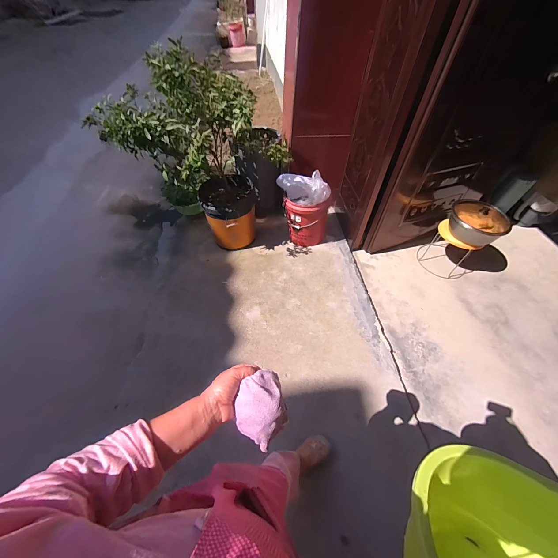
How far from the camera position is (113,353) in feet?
4.932

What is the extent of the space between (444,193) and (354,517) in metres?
2.038

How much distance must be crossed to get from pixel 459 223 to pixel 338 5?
4.605ft

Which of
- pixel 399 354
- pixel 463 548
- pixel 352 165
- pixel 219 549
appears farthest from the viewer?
pixel 352 165

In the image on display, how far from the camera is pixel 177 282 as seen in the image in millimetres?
1704

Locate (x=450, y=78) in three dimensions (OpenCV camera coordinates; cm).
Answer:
(77.5, -90.9, 117.3)

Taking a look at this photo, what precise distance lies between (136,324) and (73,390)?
435mm

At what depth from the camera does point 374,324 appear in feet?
4.952

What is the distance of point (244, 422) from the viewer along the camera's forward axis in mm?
409

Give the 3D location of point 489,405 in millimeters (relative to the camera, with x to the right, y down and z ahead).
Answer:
(1083, 652, 1330)

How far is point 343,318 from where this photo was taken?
155.1 cm

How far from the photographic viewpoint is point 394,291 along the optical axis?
68.55 inches

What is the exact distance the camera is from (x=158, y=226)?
210.8cm

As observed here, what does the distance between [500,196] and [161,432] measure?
2858 mm

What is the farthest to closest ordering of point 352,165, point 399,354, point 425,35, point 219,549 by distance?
point 352,165 > point 399,354 > point 425,35 > point 219,549

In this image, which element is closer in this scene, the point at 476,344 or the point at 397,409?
the point at 397,409

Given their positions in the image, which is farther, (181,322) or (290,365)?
(181,322)

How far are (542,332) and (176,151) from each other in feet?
7.906

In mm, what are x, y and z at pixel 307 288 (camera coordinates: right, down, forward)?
(186, 62, 1692)

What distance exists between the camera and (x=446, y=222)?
5.772ft

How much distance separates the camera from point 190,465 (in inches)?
44.79

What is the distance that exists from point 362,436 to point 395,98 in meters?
1.607

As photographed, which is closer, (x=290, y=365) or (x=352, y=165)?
(x=290, y=365)
